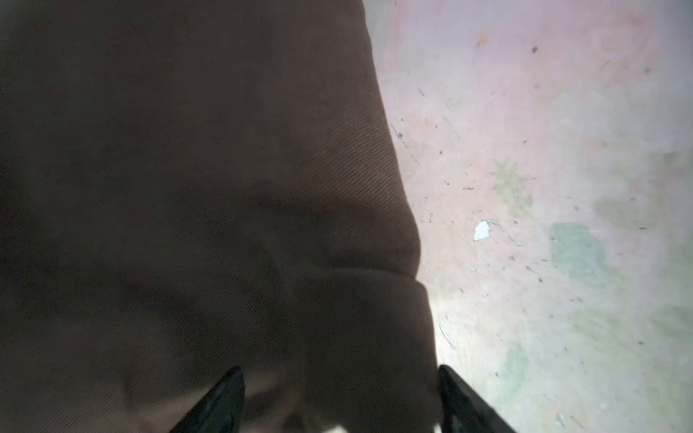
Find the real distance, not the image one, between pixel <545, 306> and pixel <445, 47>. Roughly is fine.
16 centimeters
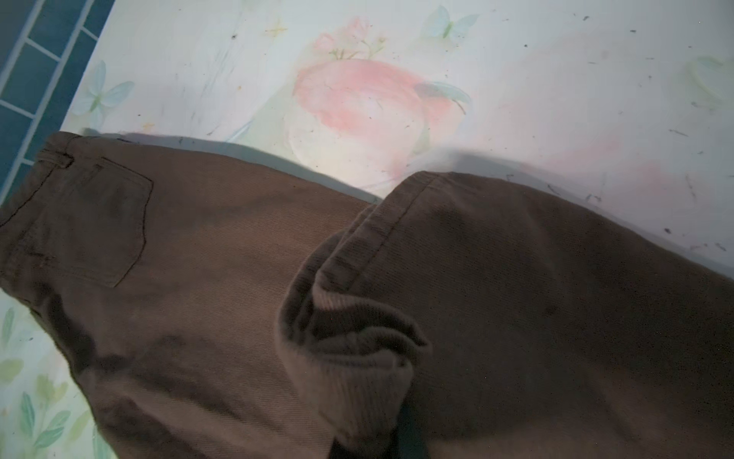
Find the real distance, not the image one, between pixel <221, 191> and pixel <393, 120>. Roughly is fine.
18 centimeters
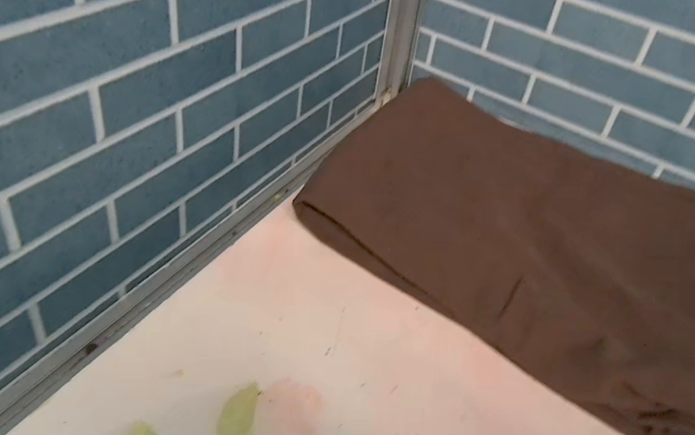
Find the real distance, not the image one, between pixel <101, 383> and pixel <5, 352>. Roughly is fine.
9 centimeters
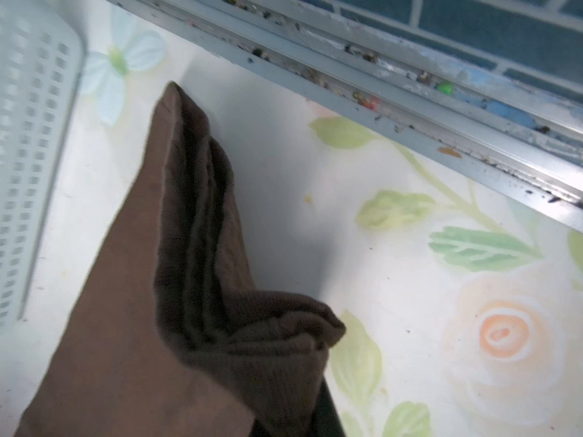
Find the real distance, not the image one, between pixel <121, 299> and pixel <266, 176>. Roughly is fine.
15 centimeters
